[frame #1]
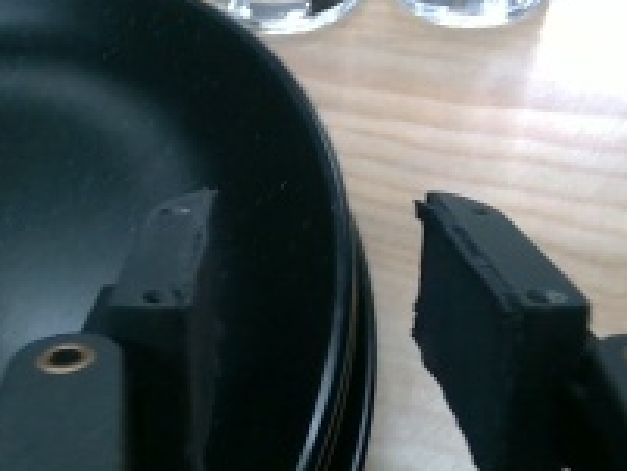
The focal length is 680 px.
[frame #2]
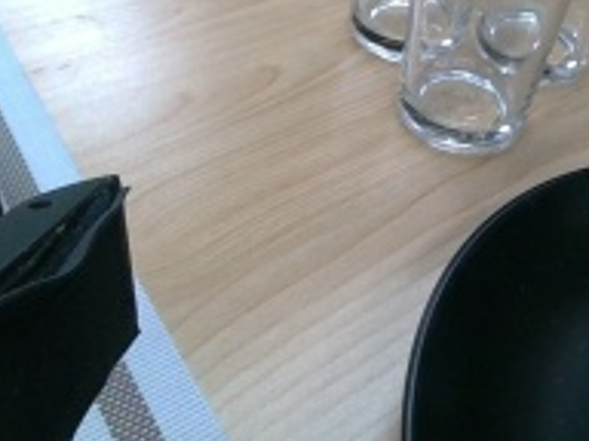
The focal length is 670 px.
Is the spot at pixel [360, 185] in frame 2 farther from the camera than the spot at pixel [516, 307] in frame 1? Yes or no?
yes
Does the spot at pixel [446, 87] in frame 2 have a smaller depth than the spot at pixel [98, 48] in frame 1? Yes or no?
no
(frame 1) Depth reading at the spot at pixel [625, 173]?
18.5 centimeters
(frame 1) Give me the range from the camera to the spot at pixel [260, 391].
10.0 centimeters
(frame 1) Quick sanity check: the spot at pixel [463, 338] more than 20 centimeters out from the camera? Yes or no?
no
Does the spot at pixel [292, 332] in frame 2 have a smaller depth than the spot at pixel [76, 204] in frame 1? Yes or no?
no
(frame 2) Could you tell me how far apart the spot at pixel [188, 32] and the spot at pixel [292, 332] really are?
16.9 centimeters
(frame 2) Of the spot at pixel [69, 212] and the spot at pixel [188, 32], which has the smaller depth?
the spot at pixel [69, 212]
